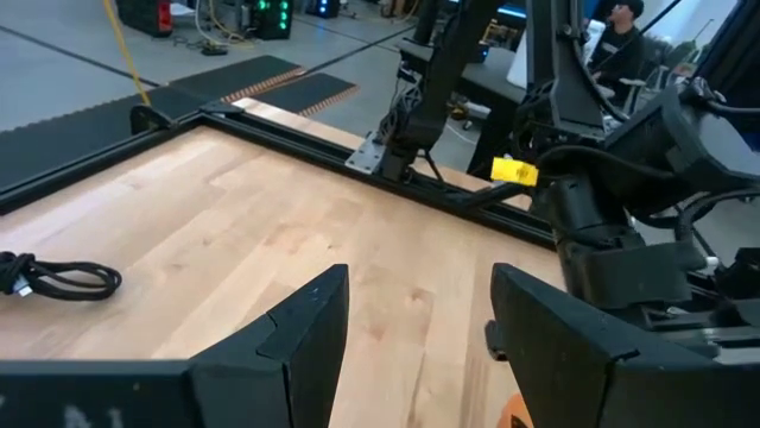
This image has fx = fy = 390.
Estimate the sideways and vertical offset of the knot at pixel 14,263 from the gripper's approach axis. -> 33.4 cm to the left and 9.6 cm down.
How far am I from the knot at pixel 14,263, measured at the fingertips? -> 40.3 cm.
